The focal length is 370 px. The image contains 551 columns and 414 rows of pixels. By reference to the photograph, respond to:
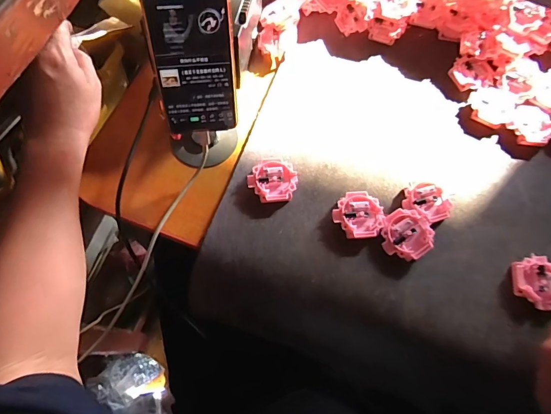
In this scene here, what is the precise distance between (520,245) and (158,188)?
1.374ft

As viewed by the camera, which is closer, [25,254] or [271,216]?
[25,254]

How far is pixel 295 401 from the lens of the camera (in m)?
0.44

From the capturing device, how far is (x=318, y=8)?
0.51 metres

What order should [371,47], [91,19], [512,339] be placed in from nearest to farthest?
[512,339]
[91,19]
[371,47]

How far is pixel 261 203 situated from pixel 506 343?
11.23 inches

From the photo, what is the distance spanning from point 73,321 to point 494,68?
0.59m

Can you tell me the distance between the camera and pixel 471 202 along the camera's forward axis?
433mm

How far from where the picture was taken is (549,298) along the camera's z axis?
1.278ft

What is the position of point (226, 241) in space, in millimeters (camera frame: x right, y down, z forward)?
(-53, 37, 395)

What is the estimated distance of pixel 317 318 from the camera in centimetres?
39.5

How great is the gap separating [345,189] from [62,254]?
300 millimetres

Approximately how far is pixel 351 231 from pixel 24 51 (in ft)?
1.16

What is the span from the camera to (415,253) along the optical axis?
0.39 m

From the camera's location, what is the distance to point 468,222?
429mm

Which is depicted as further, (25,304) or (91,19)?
(91,19)

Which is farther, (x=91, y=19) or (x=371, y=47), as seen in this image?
(x=371, y=47)

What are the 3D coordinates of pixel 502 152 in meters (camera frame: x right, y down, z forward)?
(0.281, -0.068, 0.458)

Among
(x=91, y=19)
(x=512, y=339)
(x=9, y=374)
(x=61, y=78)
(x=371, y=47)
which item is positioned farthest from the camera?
(x=371, y=47)

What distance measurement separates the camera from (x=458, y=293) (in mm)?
394

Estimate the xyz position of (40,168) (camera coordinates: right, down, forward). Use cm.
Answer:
(-21.7, -3.5, 33.1)

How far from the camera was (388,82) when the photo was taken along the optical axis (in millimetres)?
507

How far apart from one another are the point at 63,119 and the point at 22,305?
0.555 ft
